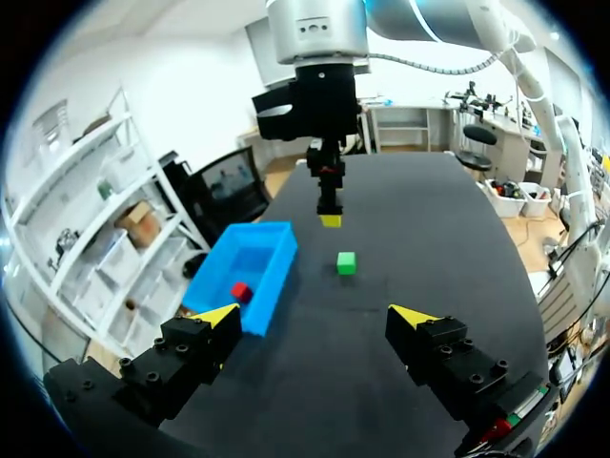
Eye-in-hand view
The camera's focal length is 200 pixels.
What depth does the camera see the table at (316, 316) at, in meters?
0.316
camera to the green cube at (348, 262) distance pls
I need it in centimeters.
35.4
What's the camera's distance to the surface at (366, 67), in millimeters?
2081
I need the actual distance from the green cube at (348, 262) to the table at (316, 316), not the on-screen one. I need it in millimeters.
109
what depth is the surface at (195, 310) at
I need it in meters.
0.293
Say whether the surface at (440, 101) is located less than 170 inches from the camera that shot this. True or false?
true
